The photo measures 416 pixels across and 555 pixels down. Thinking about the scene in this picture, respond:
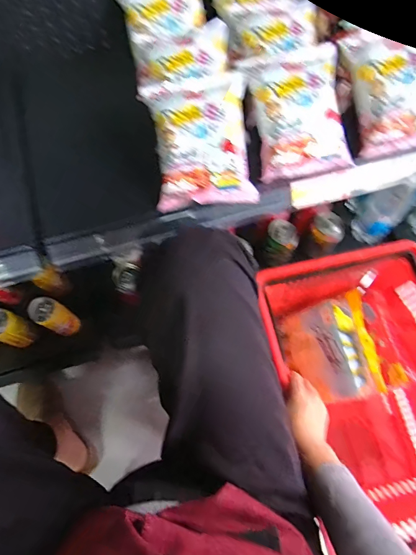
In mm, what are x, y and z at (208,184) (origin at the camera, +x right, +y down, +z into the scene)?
(1, -129, 526)

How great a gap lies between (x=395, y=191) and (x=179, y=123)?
0.486 m

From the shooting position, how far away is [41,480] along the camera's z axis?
504 mm

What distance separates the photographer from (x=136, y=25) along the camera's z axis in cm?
55.6

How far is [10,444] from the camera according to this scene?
50.1cm

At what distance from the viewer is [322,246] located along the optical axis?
31.10 inches

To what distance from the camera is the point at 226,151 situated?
1.700ft

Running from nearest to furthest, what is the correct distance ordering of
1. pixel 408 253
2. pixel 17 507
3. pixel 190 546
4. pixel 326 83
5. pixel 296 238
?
pixel 190 546 < pixel 17 507 < pixel 326 83 < pixel 408 253 < pixel 296 238

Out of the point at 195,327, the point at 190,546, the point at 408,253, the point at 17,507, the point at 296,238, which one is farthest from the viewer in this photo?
the point at 296,238

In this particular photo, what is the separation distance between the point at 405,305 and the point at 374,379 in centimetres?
16.7

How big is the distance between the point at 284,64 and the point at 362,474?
78.5 cm

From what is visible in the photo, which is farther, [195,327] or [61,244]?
[61,244]

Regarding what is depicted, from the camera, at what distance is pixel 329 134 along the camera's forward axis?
54.2cm

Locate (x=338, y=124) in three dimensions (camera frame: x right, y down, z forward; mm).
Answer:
(186, -218, 543)

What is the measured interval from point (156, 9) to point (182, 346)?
49.6cm

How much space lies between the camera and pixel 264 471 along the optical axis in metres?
0.447

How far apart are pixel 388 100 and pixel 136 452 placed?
0.761m

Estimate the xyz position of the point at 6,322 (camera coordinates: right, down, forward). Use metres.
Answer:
(-0.368, 0.082, 0.694)

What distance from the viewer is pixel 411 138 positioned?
0.557 metres

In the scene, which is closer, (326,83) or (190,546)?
(190,546)

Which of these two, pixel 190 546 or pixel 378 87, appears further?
pixel 378 87

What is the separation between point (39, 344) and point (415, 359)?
2.495 feet

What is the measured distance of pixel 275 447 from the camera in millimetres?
461
